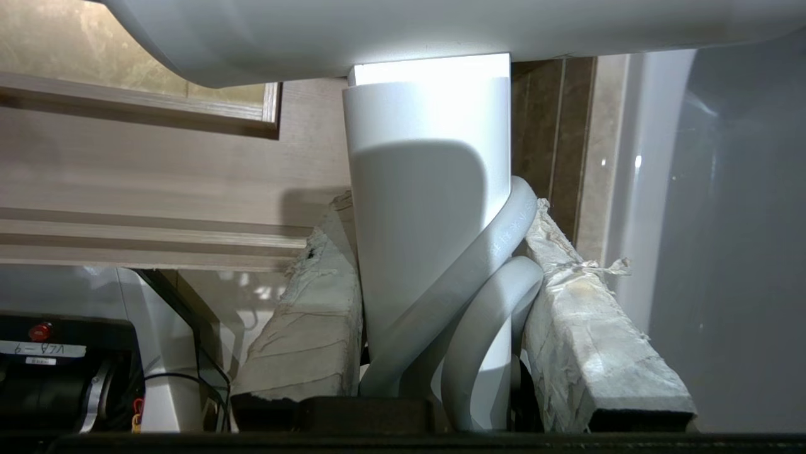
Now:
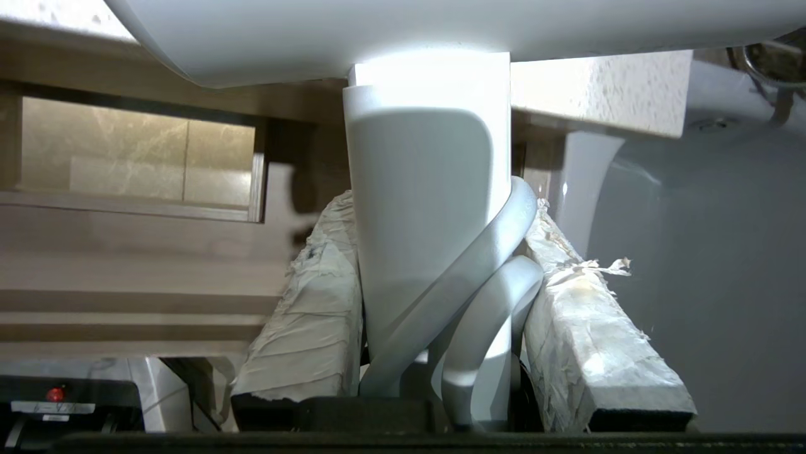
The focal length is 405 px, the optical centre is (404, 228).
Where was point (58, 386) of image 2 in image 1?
[43, 324]
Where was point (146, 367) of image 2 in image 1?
[144, 305]
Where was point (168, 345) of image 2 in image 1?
[167, 258]
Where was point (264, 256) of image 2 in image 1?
[279, 178]
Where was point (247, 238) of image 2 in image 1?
[259, 156]
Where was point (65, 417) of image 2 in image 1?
[52, 361]
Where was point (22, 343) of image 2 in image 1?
out of view
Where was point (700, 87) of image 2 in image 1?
out of view
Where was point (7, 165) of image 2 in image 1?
out of view
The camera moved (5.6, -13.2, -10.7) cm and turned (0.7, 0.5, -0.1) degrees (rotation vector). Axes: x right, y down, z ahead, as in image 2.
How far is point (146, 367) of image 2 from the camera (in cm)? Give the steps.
Same point in image 1: (144, 305)
Lens distortion: small
With the camera's turn undone = (144, 305) rotated by (-0.7, -0.5, 0.1) degrees = (138, 310)
Parallax in y = 310 − 367 = -57 px
Pixels from centre = 310 − 228 = 82 px
Depth = (focal length × move down − pixels from centre × move ahead) / parallax = (405 × (-13.2) − 82 × (-10.7)) / (-57) = (-5346 − (-877.4)) / (-57) = -4468.6 / (-57) = 78.4 cm
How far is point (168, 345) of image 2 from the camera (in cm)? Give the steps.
Same point in image 1: (167, 258)
Lens distortion: small
With the camera's turn undone = (167, 258) rotated by (-0.7, -0.5, 0.1) degrees = (162, 263)
Parallax in y = 263 − 345 = -82 px
Pixels from centre = 263 − 228 = 35 px
Depth = (focal length × move down − pixels from centre × move ahead) / parallax = (405 × (-13.2) − 35 × (-10.7)) / (-82) = (-5346 − (-374.5)) / (-82) = -4971.5 / (-82) = 60.6 cm
